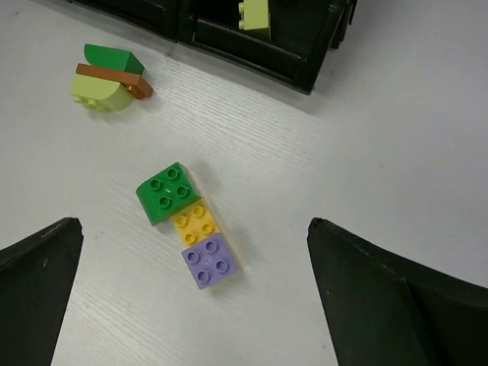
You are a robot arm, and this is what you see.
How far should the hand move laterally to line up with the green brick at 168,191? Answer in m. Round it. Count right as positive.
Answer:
-0.02
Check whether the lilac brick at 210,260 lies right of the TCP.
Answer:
yes
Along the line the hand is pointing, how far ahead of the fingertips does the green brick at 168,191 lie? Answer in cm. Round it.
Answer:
11
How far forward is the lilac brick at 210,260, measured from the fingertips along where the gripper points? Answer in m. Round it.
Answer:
0.06
